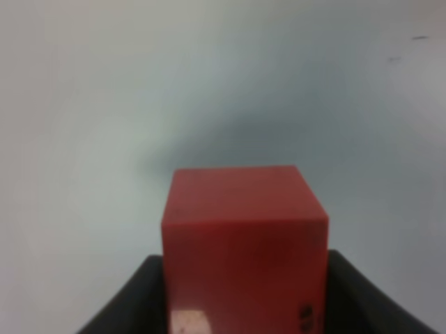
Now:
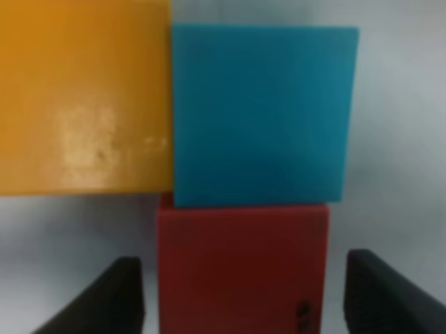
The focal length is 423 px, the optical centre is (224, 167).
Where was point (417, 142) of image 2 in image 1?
out of view
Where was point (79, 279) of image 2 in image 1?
out of view
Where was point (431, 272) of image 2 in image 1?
out of view
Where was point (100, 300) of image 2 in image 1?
on the gripper
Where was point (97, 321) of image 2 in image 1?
on the gripper
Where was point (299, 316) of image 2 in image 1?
moved
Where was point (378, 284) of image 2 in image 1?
on the gripper
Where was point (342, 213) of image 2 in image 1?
out of view
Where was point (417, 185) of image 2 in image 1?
out of view
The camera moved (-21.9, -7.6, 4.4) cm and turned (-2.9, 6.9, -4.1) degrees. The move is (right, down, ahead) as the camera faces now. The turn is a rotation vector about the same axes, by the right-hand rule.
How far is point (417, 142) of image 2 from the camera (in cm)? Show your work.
Same point in image 1: out of view, so can't triangulate
Depth ≈ 13.8 cm
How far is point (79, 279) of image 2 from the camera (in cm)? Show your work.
Same point in image 1: out of view, so can't triangulate
Depth ≈ 13.4 cm
